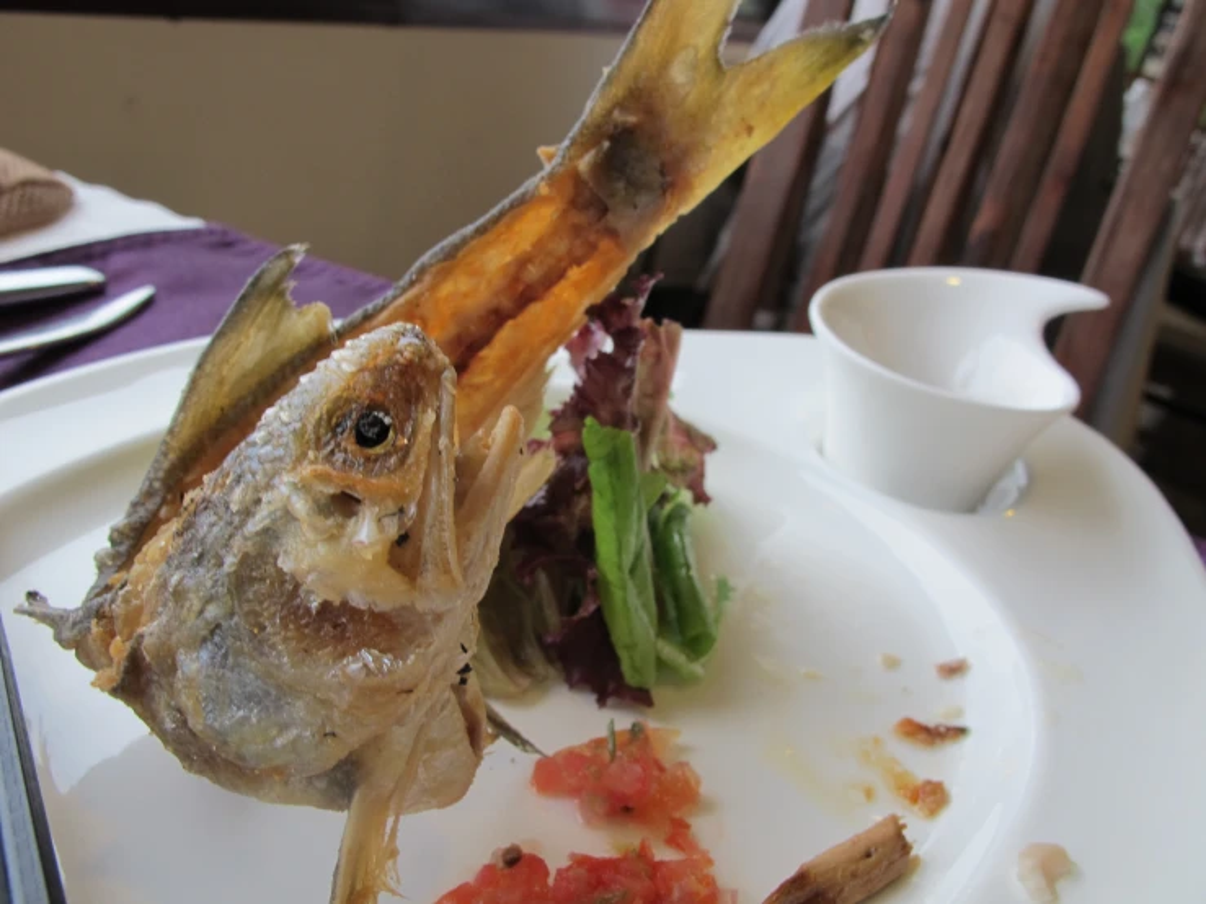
> depth of the fish fin located at (219, 398)
Measure in cm. Just the number.
23.5
> depth of the mixed salad greens
Measure in cm. Just the number.
27.7
> depth of the food crumb located at (904, 780)
Measure in cm. Just the number.
25.8
> depth of the spot at pixel (252, 464)
Measure in cm. Just the number.
19.9
> depth of the spot at pixel (268, 576)
Measure in cm. Just the number.
19.7
> depth of the spot at pixel (382, 491)
Measure in cm. Just the number.
19.0
> What distance is there between the food crumb located at (904, 780) and the mixed salad greens located at (609, 529) (cm)? Just the number.
7.4
> Guess how far the spot at pixel (221, 531) is from the lens. Measure in cm. Just the number.
20.1
